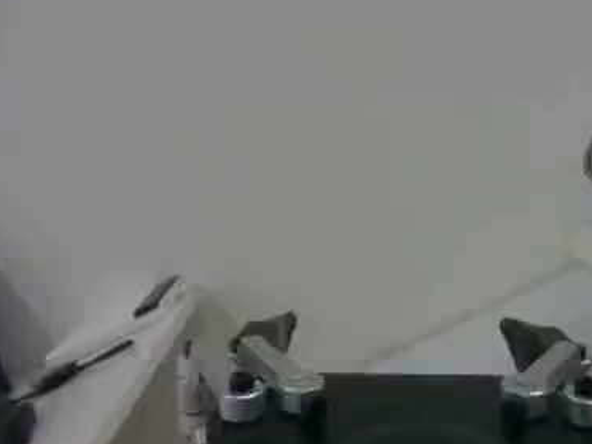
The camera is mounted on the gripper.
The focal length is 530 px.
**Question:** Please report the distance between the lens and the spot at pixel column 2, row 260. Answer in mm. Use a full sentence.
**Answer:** The spot at pixel column 2, row 260 has a depth from the camera of 780 millimetres.

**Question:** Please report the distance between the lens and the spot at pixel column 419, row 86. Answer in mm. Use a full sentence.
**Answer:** The spot at pixel column 419, row 86 has a depth from the camera of 614 millimetres.

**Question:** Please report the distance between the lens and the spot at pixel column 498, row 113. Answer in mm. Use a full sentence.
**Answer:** The spot at pixel column 498, row 113 has a depth from the camera of 606 millimetres.

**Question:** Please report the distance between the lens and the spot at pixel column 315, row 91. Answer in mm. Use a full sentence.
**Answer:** The spot at pixel column 315, row 91 has a depth from the camera of 639 millimetres.

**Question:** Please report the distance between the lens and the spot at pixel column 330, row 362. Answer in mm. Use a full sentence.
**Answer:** The spot at pixel column 330, row 362 has a depth from the camera of 726 millimetres.

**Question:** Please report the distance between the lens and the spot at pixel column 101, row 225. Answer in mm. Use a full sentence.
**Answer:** The spot at pixel column 101, row 225 has a depth from the camera of 739 millimetres.

